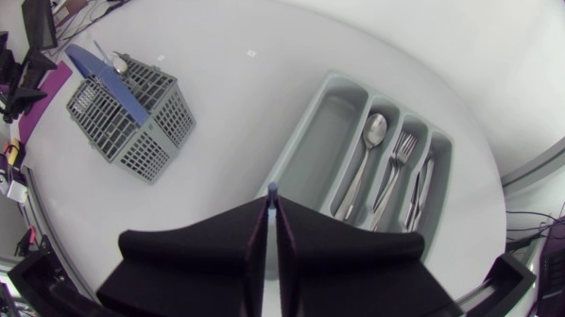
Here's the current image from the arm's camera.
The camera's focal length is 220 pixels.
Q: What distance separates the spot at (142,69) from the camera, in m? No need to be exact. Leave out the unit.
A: 0.26
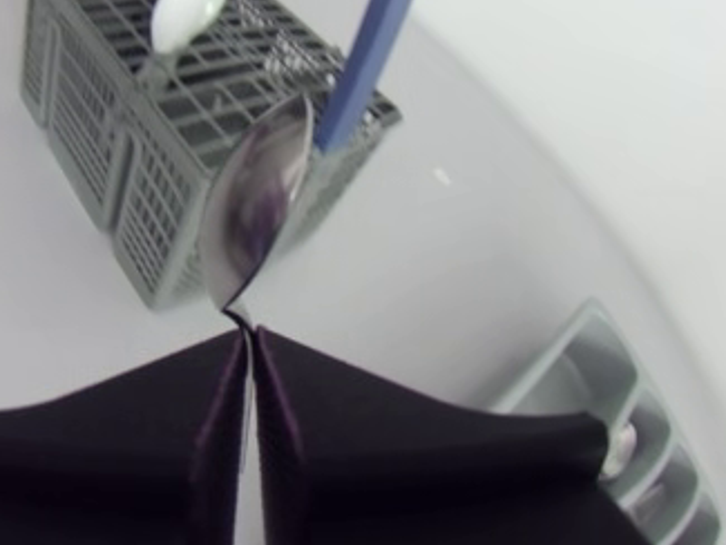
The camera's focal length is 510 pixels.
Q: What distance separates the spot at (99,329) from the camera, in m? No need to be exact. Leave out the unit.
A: 0.25
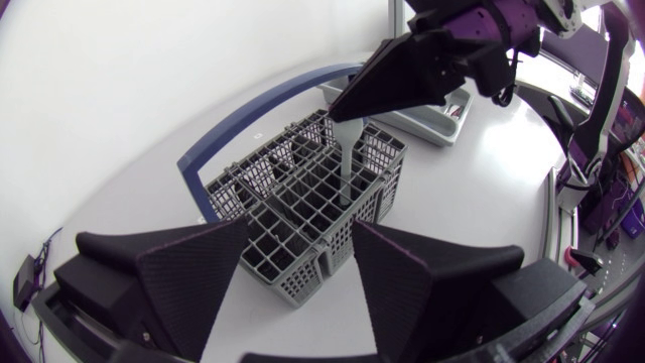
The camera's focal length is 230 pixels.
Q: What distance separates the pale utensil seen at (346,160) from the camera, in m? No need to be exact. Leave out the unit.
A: 0.21
